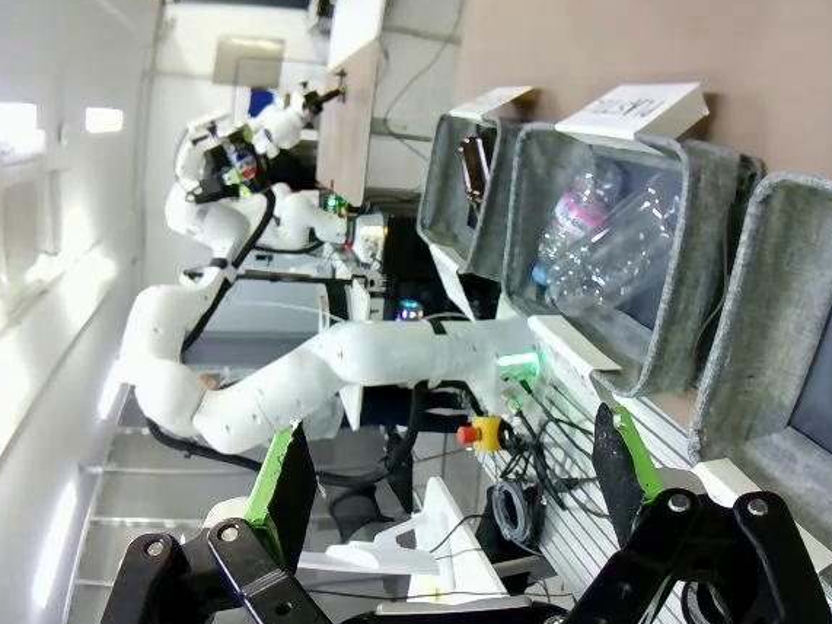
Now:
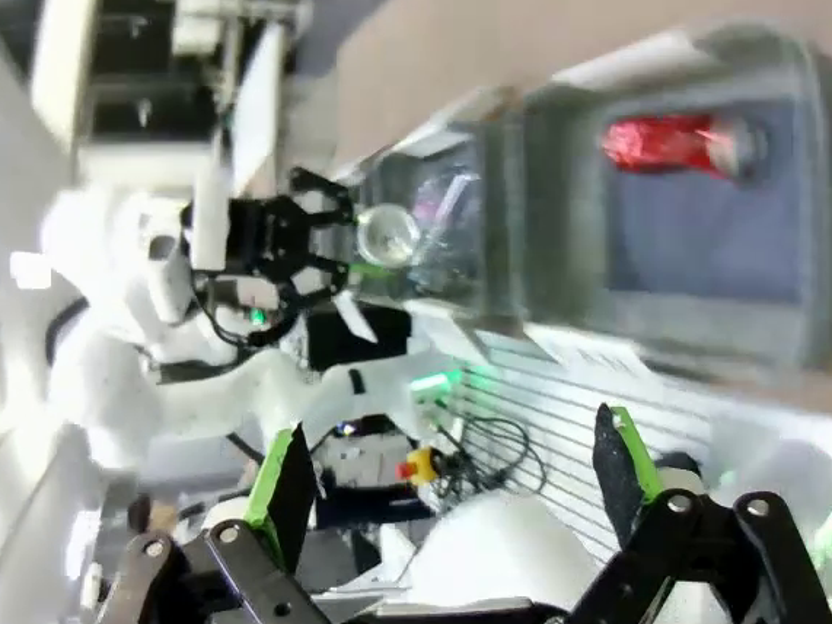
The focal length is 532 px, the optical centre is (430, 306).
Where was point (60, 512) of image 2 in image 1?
[98, 360]
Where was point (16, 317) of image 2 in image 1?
[80, 164]
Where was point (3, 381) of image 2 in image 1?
[58, 229]
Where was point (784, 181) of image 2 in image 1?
out of view
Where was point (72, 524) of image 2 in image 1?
[107, 372]
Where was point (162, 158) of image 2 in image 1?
[255, 12]
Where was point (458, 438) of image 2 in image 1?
[535, 424]
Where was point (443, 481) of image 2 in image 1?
[506, 454]
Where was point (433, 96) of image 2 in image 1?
[605, 57]
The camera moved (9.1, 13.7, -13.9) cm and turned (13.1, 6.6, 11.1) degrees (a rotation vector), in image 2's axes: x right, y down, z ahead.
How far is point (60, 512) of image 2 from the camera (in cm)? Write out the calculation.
Match in image 1: (98, 360)
Lens distortion: too large to triangulate
Estimated depth ≈ 337.4 cm
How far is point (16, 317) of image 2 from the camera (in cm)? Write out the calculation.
Match in image 1: (80, 164)
Lens distortion: too large to triangulate
Estimated depth ≈ 315.4 cm
